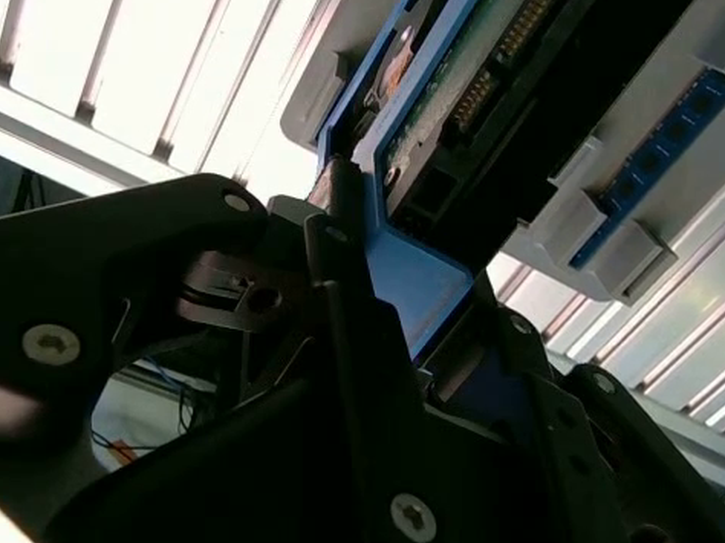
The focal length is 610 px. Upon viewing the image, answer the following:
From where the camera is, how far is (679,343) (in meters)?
0.36

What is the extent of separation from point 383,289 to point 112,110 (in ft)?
0.69

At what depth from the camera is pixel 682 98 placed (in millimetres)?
275

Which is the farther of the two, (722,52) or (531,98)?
(722,52)

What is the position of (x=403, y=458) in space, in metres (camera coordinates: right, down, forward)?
(0.005, 0.022, 0.071)

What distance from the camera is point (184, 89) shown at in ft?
0.92

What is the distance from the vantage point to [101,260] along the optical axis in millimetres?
82

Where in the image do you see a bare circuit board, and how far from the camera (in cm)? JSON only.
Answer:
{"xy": [474, 97], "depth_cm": 12.3}

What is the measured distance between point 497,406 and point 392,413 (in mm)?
37

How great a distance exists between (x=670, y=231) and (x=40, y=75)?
0.32 meters

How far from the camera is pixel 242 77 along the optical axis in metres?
0.28

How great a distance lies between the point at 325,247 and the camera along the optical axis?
108mm

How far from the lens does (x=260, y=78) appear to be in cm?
27.9

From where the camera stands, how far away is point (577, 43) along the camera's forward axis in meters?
0.11

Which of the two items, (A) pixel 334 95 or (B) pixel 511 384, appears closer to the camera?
(B) pixel 511 384

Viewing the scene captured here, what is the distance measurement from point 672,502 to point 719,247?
274mm

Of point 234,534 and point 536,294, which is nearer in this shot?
point 234,534

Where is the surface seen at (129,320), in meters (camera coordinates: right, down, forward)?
(-0.036, 0.008, 0.093)
